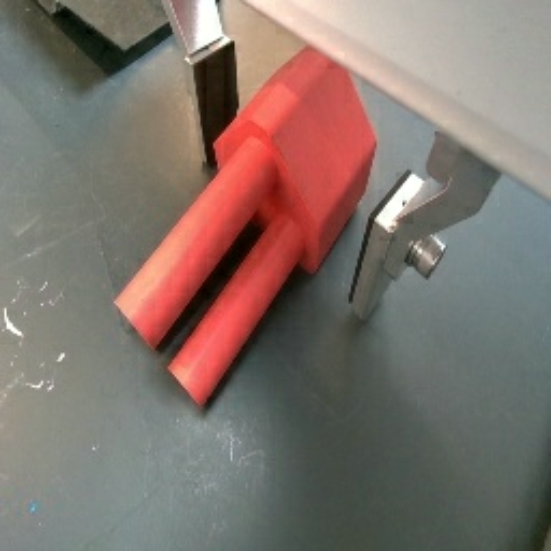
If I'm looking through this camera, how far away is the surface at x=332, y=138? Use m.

~0.121 metres.

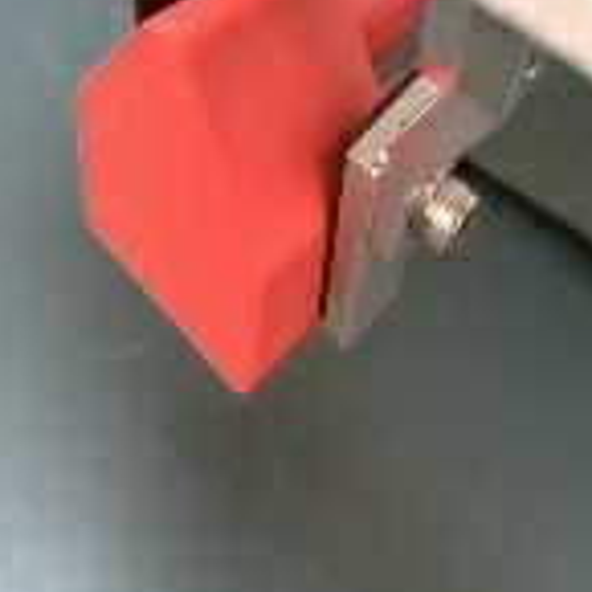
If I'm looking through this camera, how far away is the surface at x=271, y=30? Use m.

~0.118 metres.

